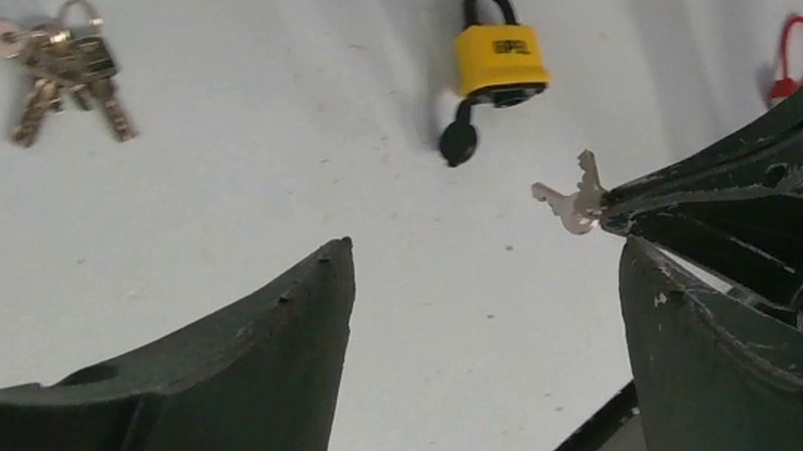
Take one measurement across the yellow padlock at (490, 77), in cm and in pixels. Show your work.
Physical size ≈ 4.8 cm
Edges: (460, 73), (547, 86)
Apparent size = √((547 - 460)² + (86 - 73)²) = 88 px
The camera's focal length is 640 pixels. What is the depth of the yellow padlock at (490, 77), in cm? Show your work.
Depth = focal length · physical size / apparent size = 640 · 4.8 / 88 = 34.9 cm
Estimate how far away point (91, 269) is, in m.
0.229
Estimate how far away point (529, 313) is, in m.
0.360
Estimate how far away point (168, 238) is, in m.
0.247
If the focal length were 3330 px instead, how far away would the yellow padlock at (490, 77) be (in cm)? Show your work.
Depth = focal length · physical size / apparent size = 3330 · 4.8 / 88 = 181.6 cm
